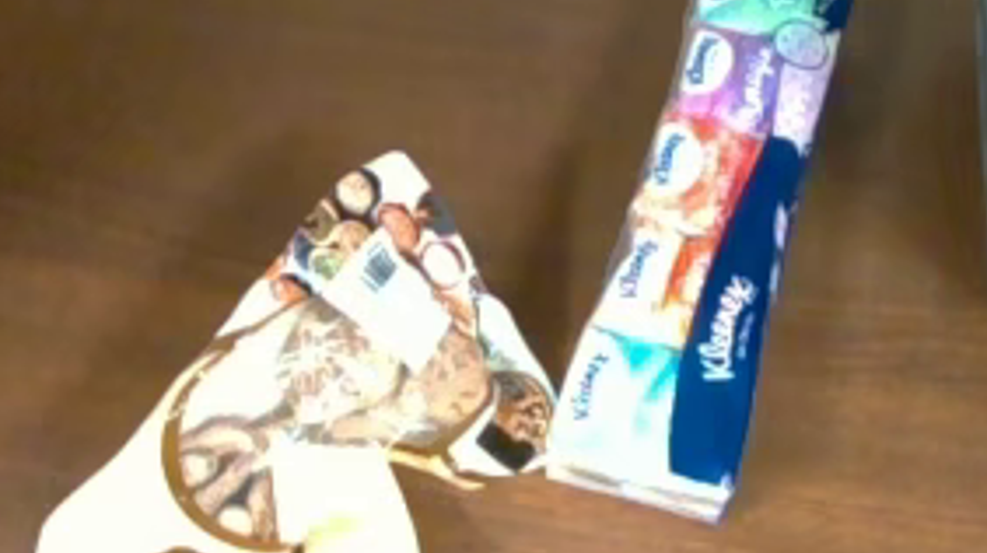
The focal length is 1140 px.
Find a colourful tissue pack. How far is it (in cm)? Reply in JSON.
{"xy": [659, 383], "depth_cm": 44.0}
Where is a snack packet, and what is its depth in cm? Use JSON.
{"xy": [225, 547], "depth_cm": 42.3}
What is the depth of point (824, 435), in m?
0.491
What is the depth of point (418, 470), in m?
0.478
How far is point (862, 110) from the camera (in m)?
0.573
